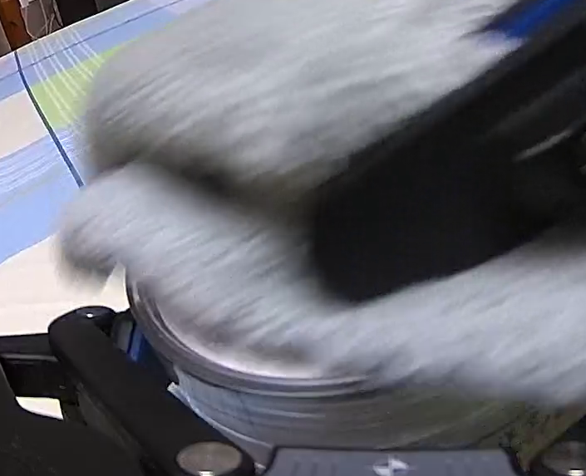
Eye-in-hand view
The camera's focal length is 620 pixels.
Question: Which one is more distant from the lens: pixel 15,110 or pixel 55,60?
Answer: Pixel 55,60.

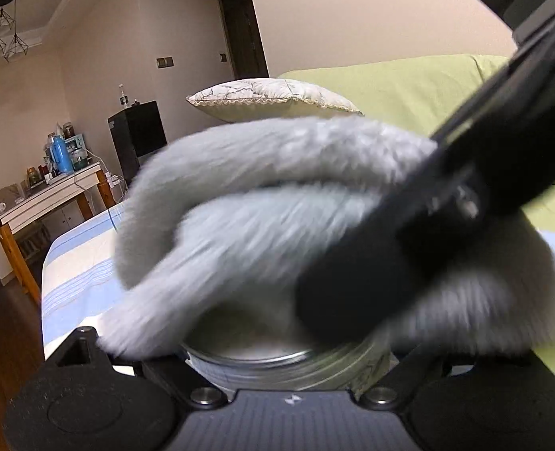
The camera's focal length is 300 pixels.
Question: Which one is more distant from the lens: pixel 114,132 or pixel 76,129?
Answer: Pixel 76,129.

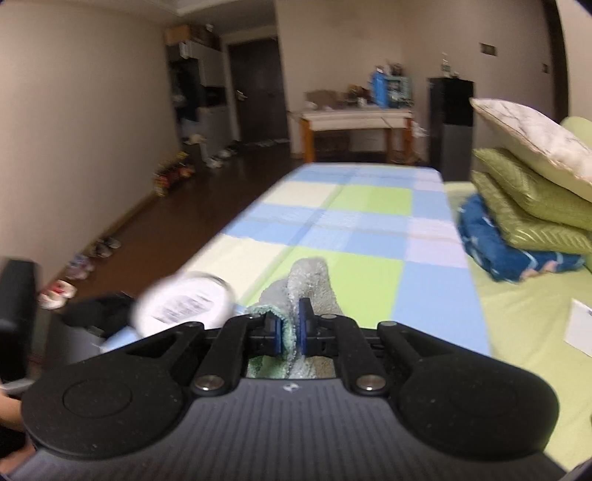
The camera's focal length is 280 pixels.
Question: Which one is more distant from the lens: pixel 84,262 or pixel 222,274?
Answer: Pixel 84,262.

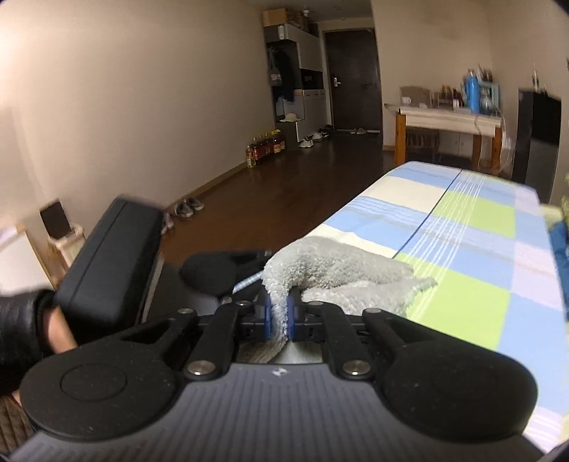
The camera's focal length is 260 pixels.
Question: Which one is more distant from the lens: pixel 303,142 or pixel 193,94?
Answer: Pixel 303,142.

